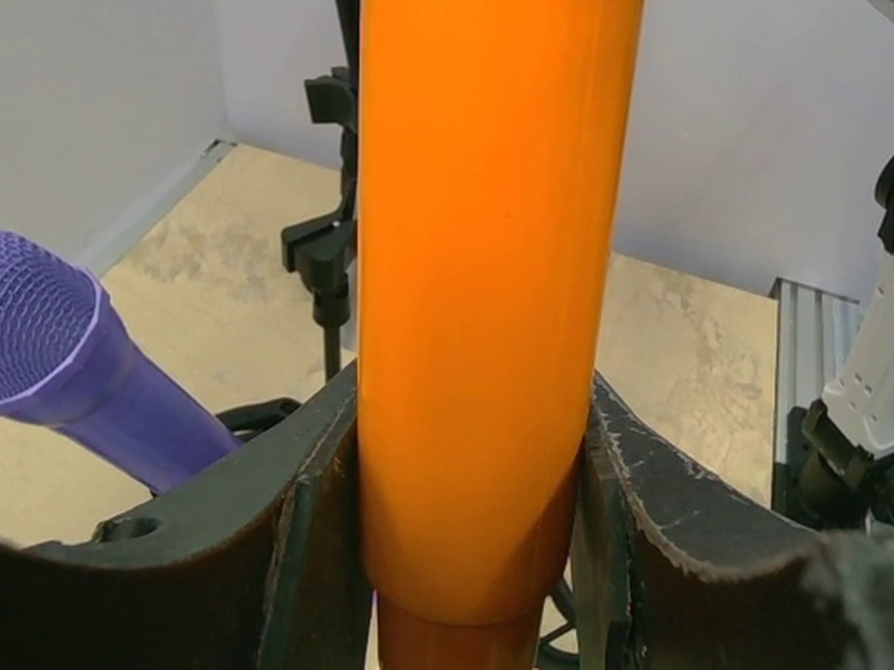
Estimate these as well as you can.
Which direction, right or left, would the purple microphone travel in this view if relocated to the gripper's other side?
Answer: right
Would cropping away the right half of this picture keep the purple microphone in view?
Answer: yes
